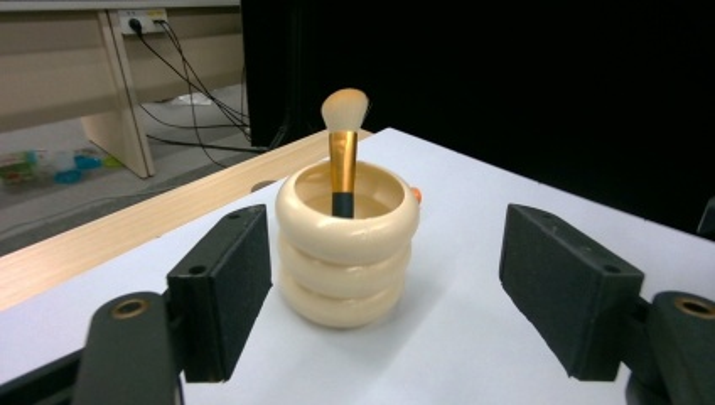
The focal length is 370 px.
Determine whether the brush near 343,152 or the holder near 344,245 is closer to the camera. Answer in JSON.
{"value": "holder"}
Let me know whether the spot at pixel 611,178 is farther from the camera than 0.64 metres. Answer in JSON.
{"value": true}
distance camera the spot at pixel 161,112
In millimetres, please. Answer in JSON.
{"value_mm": 2257}
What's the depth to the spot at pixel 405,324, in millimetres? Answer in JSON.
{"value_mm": 290}
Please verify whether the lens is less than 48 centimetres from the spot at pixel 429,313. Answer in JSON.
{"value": true}
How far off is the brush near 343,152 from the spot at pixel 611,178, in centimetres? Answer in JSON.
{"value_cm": 81.8}
